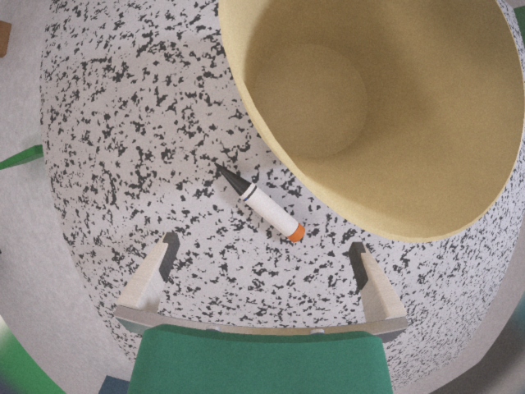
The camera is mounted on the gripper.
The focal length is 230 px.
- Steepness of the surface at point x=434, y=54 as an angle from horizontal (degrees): 89
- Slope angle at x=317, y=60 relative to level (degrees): 0
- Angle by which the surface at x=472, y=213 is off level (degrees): 89
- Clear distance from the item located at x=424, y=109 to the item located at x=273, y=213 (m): 0.040
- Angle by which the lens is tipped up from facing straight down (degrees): 16
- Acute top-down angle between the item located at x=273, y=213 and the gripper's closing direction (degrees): 39
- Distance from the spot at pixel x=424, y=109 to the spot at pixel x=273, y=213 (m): 0.152
